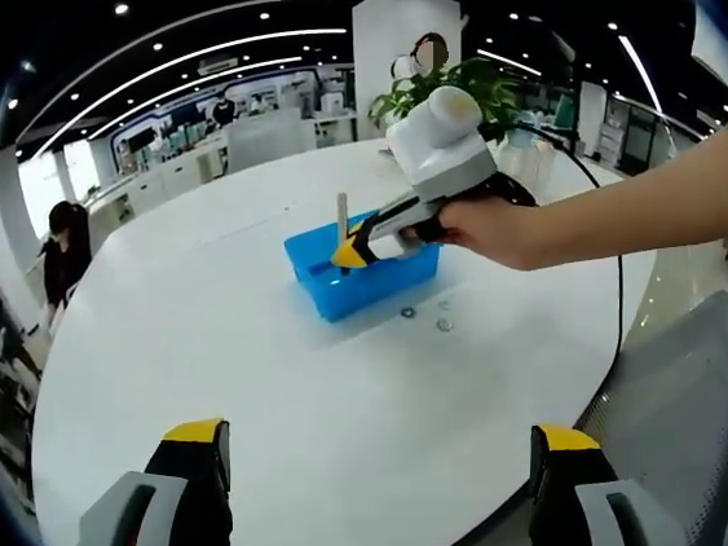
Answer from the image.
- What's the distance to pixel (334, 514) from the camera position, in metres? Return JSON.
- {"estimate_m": 0.140}
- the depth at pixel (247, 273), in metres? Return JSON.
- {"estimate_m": 0.386}
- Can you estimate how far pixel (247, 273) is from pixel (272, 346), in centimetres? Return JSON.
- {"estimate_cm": 15.5}
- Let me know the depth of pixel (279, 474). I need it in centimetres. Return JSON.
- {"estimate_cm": 16.7}
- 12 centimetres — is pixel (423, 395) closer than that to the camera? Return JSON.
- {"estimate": false}
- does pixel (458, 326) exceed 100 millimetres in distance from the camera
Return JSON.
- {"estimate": true}
